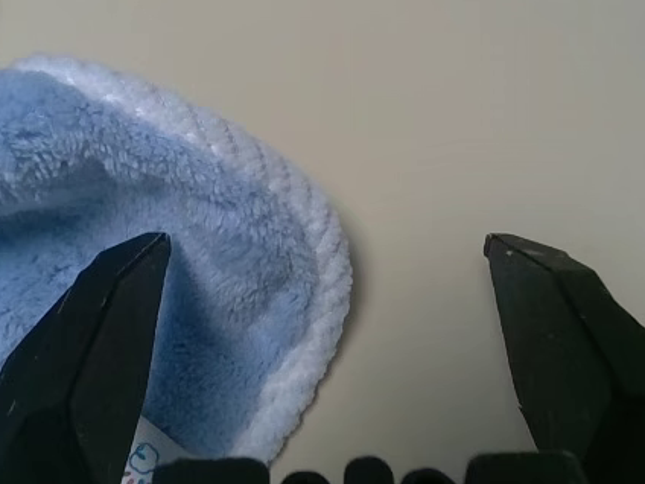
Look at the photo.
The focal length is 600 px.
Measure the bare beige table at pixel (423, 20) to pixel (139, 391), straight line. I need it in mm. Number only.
123
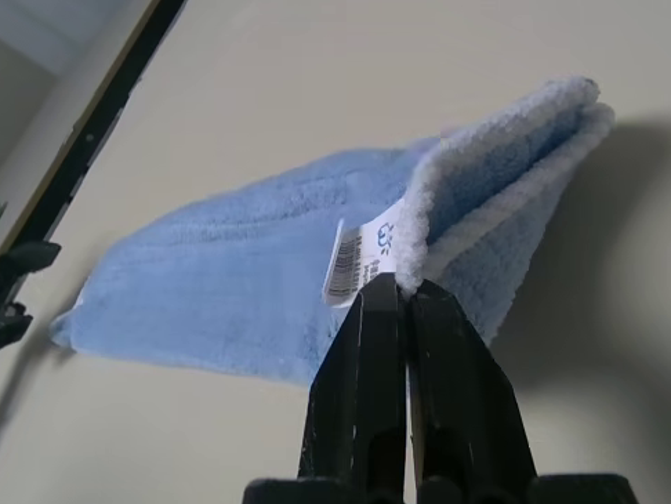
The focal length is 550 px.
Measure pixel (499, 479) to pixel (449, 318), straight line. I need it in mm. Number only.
35
